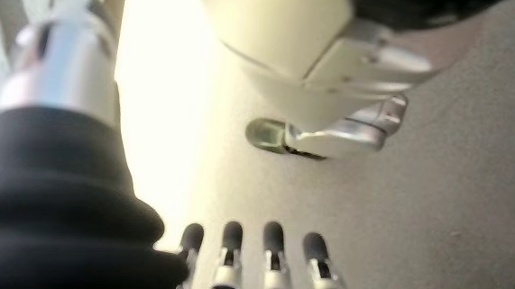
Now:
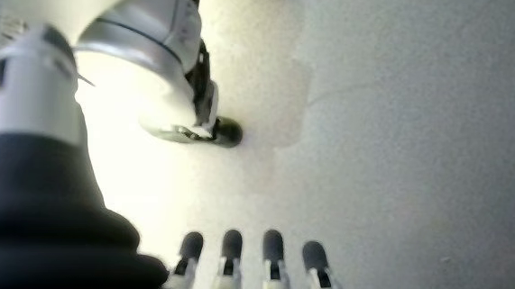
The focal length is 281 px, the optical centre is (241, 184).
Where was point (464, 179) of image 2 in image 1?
[474, 159]
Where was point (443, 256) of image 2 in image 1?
[452, 231]
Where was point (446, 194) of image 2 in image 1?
[455, 173]
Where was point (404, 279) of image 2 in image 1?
[412, 251]
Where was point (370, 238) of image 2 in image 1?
[378, 213]
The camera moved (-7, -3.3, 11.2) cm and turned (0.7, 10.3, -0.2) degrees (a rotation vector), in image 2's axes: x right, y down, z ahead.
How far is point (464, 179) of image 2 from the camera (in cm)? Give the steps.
Same point in image 1: (474, 159)
Lens distortion: too large to triangulate
Depth by eye ≈ 57.0 cm
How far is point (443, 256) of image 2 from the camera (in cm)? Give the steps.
Same point in image 1: (452, 231)
Lens distortion: too large to triangulate
Depth by eye ≈ 57.6 cm
